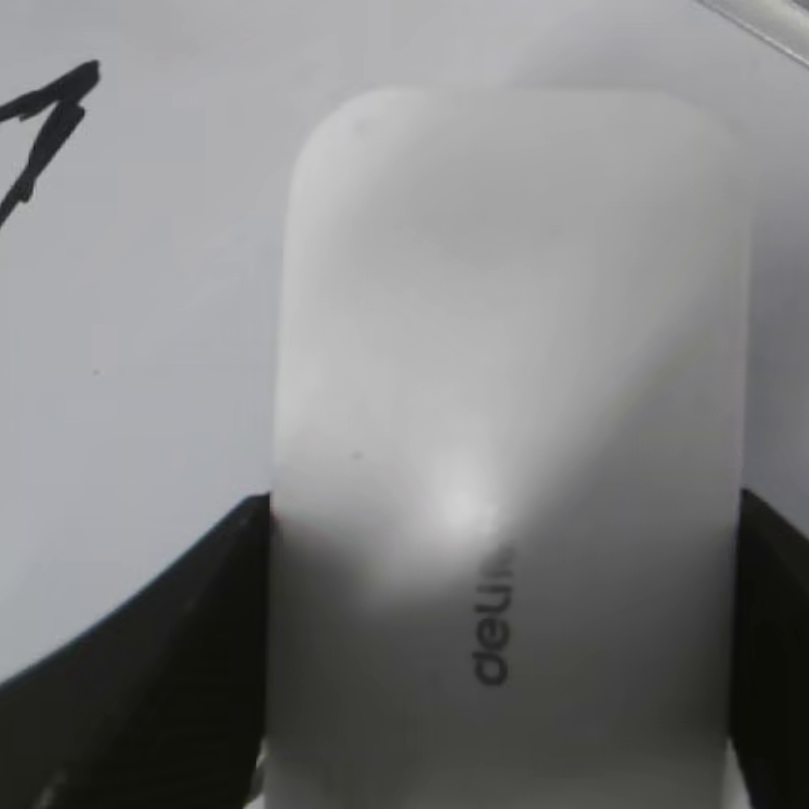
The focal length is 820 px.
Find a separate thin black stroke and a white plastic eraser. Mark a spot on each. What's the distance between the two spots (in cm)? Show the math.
Separate thin black stroke: pixel (63, 96), depth ≈ 20.0 cm
White plastic eraser: pixel (511, 354), depth ≈ 10.2 cm
Gap across the image ≈ 12.4 cm
Depth gap = 20.0 - 10.2 = 9.8 cm
Distance = sqrt(gap across the image^2 + depth gap^2) = sqrt(12.4^2 + 9.8^2) = 15.8 cm
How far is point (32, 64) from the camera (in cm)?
20.1
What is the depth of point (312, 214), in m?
0.105
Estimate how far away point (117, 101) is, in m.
0.200
